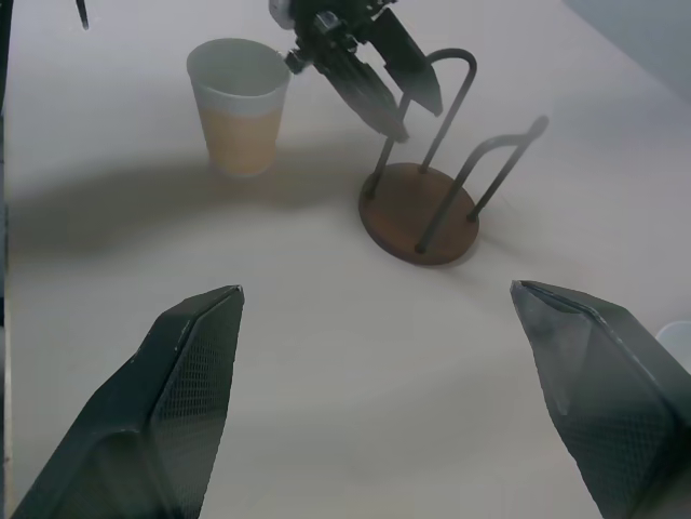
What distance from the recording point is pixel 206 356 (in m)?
0.077

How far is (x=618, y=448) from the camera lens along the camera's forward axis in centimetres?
6.6

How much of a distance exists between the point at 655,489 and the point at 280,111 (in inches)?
11.77

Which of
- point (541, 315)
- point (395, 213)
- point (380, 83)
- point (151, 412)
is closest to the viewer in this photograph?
point (151, 412)

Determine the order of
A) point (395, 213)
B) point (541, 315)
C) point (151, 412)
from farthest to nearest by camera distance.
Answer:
point (395, 213), point (541, 315), point (151, 412)

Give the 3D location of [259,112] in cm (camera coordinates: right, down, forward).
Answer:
(-5.5, -10.1, 29.3)

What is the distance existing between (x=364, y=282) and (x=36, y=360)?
214mm

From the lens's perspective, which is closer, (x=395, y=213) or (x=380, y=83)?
(x=380, y=83)

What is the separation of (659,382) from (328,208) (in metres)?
0.304

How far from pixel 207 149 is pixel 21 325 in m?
0.180

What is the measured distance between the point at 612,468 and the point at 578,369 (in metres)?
0.016

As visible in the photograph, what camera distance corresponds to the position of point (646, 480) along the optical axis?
61mm

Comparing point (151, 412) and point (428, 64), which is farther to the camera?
point (428, 64)

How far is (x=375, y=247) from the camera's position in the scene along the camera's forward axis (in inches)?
13.43

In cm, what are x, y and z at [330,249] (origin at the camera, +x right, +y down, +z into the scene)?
(-0.7, -0.8, 33.1)

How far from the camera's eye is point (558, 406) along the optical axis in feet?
0.267

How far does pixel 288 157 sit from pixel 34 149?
0.198 metres

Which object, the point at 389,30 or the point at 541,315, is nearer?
the point at 541,315

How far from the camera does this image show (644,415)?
0.203 feet

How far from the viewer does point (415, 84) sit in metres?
0.297

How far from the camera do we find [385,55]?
0.293 m

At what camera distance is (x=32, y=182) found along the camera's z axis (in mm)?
311

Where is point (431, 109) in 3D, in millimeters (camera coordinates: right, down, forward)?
(67, -109, 310)
